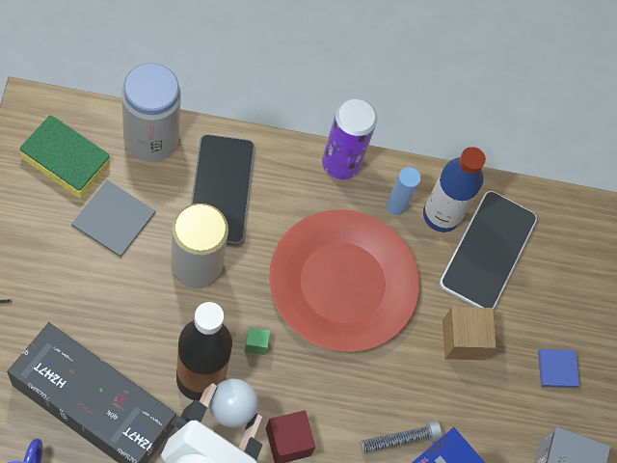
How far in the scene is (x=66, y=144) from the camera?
1502 millimetres

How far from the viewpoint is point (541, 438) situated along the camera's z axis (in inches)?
57.02

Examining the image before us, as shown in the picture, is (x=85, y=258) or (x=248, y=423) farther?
(x=85, y=258)

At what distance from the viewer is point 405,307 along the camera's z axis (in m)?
1.487

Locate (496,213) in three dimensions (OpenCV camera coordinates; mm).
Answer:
(252, -24, 1562)

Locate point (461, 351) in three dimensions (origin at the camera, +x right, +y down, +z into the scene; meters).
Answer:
(0.190, 0.149, 1.452)

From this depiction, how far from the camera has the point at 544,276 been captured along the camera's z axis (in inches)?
60.77

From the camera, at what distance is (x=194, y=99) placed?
264.3 centimetres

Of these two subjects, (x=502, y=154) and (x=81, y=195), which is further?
(x=502, y=154)

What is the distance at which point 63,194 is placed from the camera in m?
1.506

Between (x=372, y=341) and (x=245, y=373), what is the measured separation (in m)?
0.164

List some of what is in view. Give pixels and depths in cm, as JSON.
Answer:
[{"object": "block", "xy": [256, 340], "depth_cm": 142.8}, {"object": "plate", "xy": [343, 280], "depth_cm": 150.2}]

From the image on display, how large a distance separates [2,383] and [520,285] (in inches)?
26.24

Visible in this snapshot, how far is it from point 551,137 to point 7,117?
1524 mm

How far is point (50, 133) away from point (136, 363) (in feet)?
1.051

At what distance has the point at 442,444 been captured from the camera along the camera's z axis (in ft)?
4.043

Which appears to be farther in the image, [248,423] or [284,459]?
[284,459]

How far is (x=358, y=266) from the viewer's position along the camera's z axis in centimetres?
151.2
